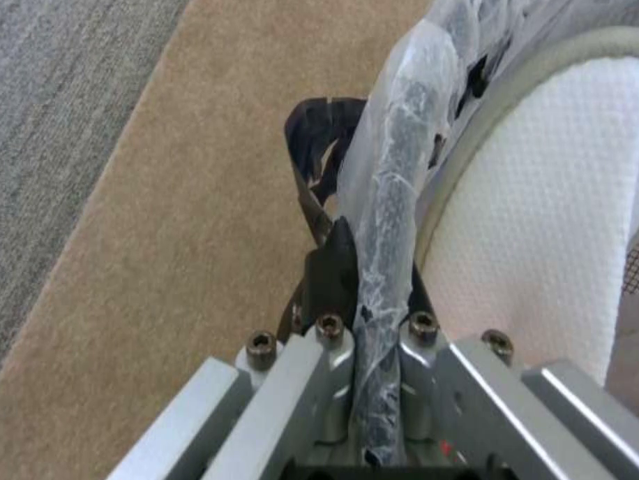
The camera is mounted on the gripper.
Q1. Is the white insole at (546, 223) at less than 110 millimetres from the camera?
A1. No.

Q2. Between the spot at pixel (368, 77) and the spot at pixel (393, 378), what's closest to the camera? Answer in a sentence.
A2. In this photo, of the spot at pixel (368, 77) and the spot at pixel (393, 378), the one closer to the camera is the spot at pixel (393, 378).

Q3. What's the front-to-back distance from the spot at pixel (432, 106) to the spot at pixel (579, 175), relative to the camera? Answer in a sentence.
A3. Compared with the spot at pixel (432, 106), the spot at pixel (579, 175) is farther from the lens by 31 millimetres.

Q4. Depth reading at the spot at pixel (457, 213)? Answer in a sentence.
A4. In this image, the depth of the spot at pixel (457, 213) is roughly 153 millimetres.

